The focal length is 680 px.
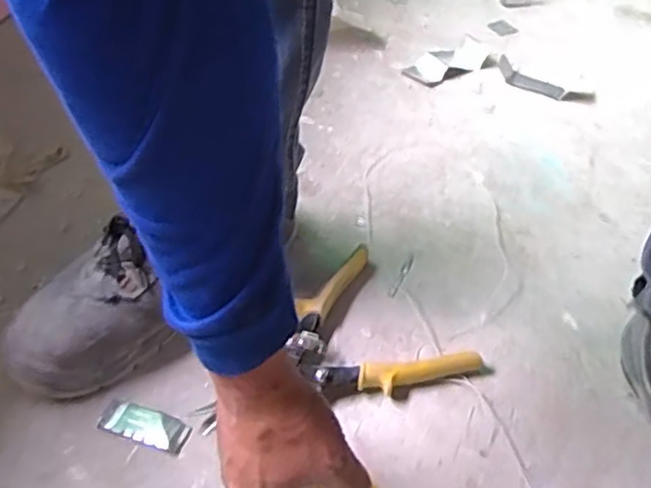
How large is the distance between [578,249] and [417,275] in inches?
6.61

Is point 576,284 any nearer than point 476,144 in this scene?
Yes

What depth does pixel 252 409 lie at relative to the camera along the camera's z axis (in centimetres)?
36.7

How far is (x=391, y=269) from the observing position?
0.65 metres

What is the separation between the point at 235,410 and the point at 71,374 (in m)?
0.21

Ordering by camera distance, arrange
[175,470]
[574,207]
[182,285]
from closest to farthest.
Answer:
[182,285]
[175,470]
[574,207]

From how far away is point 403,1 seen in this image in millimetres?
1044

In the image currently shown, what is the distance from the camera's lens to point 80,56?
0.24 meters

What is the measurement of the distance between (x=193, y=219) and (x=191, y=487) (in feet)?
0.92

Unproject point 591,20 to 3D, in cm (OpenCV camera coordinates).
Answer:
(40.0, -33.7, 101.7)

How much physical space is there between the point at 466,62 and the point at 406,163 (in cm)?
22.5

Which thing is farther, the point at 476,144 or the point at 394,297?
the point at 476,144

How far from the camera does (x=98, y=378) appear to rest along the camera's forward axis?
21.41 inches

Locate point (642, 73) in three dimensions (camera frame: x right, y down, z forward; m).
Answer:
(0.427, -0.230, 0.911)

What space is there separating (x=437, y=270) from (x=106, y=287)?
0.998 ft

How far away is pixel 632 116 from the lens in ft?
2.75

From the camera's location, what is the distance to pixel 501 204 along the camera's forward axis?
716 millimetres

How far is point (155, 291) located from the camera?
0.55 m

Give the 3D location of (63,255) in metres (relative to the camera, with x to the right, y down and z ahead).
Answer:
(-0.251, 0.011, 0.649)

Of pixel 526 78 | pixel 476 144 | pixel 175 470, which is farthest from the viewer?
pixel 526 78

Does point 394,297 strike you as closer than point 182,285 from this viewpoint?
No

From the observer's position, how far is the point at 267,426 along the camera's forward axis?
371 millimetres

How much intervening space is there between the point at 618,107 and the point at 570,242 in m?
0.27
